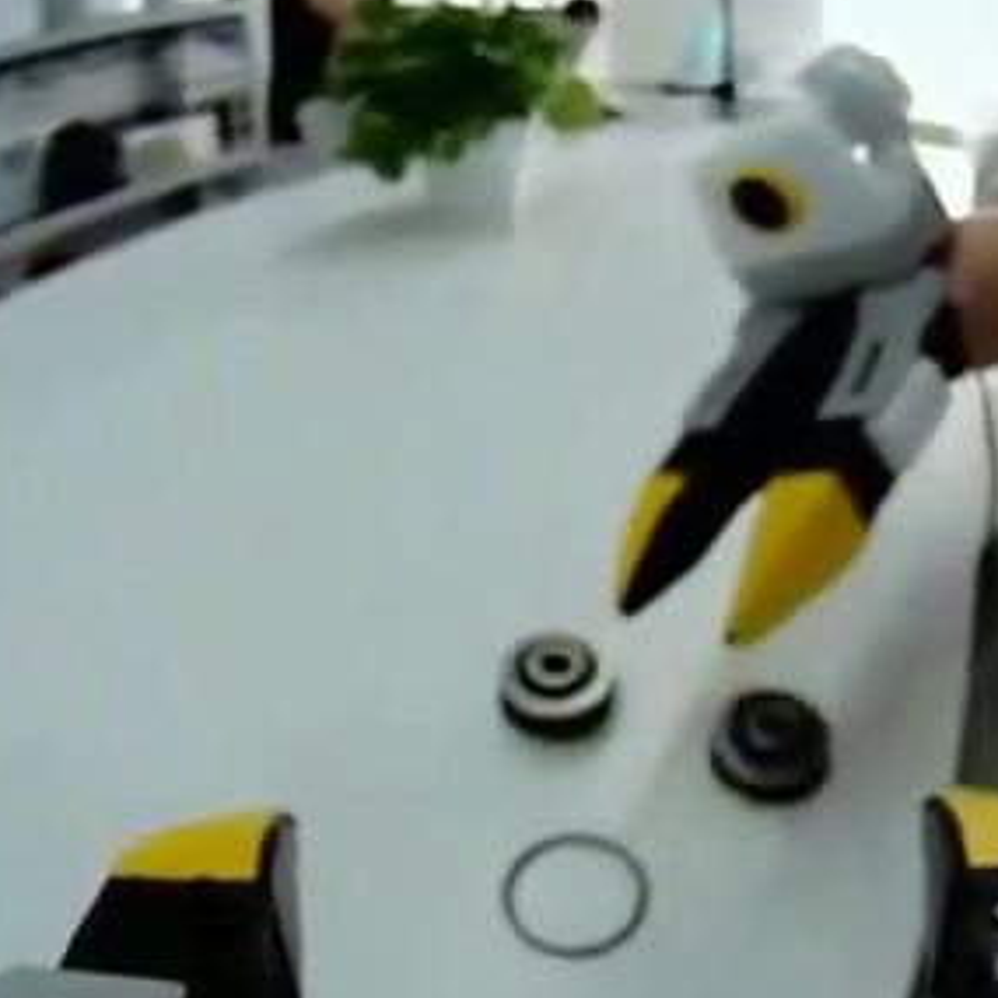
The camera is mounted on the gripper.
Could you tell me the width of the small metal wheel at pixel (558, 695) (millimetres)? Just the number. 41
Could you estimate how far the small metal wheel at pixel (558, 695) is from the camera (millimetres)? Just the number. 253
How far away does the green plant at pixel (425, 78) sit from the point where this was shot (millimetres)? Just the number. 745
